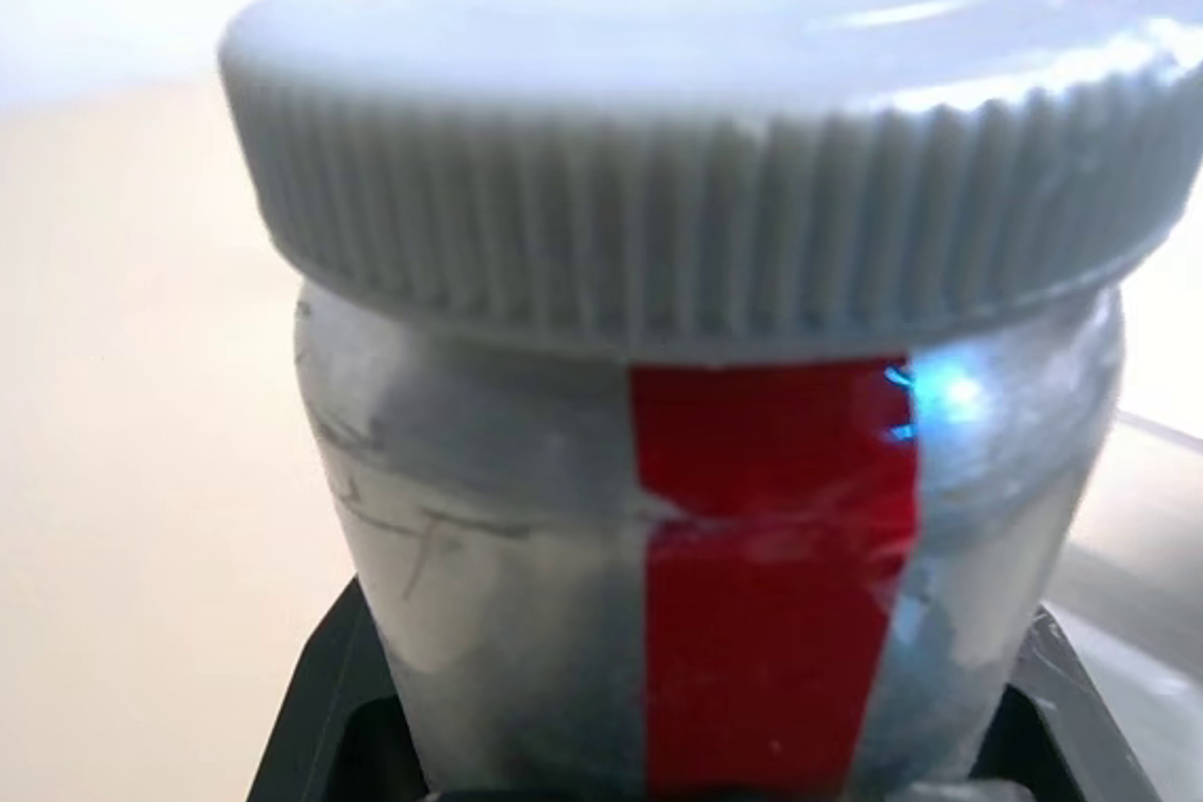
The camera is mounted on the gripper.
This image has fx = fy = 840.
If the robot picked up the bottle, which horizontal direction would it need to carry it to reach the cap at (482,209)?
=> left
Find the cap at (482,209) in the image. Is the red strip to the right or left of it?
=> right
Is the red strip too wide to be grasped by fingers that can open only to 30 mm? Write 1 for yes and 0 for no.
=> 0
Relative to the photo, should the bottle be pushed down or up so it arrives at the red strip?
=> down
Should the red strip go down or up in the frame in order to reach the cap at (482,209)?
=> up
